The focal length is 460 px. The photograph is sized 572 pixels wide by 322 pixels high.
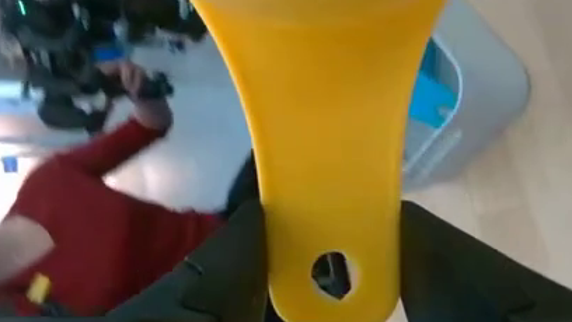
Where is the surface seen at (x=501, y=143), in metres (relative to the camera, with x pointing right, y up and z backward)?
(0.158, 0.013, -0.331)

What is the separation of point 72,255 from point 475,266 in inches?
31.38

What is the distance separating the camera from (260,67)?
0.264 feet

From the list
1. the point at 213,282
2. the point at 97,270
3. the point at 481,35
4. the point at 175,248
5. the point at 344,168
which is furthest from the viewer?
the point at 175,248

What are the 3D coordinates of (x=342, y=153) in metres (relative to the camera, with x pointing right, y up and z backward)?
(0.011, 0.002, -0.088)

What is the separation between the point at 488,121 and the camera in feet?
0.985

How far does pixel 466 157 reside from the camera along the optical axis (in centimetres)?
34.0

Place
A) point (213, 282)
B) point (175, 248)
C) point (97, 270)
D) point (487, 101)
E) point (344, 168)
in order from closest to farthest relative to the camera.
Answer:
1. point (213, 282)
2. point (344, 168)
3. point (487, 101)
4. point (97, 270)
5. point (175, 248)

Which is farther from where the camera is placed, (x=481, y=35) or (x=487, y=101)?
(x=481, y=35)

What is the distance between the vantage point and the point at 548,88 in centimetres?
29.6

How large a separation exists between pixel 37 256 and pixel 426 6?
2.641ft

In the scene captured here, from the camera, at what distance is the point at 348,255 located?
0.314 feet

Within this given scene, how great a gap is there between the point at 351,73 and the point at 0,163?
11.317 ft

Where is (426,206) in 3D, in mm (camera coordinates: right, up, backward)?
(124, -39, -401)

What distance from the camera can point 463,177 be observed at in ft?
1.196

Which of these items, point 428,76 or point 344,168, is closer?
point 344,168

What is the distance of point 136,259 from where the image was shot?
0.800 meters

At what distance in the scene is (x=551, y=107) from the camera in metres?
0.296

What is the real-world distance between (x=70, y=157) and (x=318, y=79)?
0.860 metres

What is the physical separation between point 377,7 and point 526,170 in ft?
0.959

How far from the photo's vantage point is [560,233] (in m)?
0.300

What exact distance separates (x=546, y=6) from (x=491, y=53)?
1.81 inches
